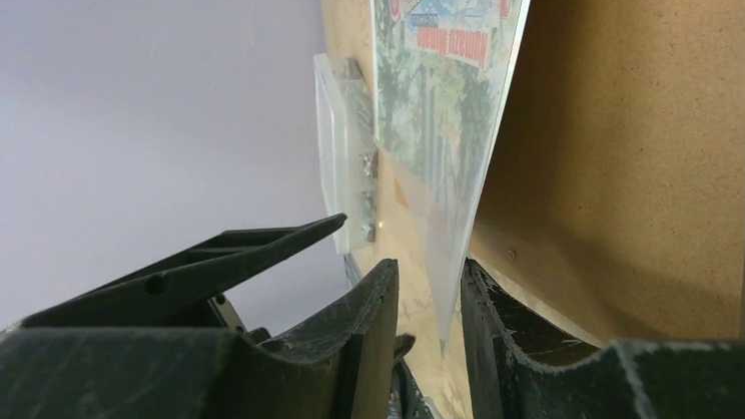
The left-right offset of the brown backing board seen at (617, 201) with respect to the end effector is 5.7 centimetres right.
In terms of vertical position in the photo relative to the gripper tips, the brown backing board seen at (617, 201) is further up.
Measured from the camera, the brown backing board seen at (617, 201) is 12.9 centimetres away.
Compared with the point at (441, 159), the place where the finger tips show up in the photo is lower.
